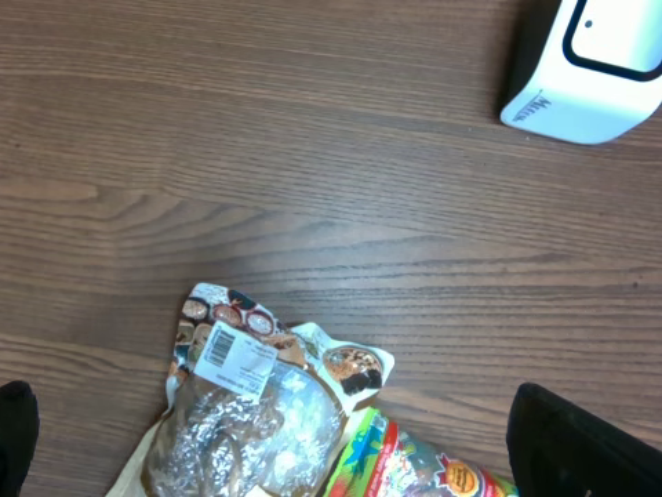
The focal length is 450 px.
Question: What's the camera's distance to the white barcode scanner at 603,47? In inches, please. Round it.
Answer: Looks like 12 in.

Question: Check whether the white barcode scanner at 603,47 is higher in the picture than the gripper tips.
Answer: Yes.

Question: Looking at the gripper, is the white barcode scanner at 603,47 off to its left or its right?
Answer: Right.

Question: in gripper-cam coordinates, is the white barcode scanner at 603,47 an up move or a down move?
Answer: The gripper should go up.

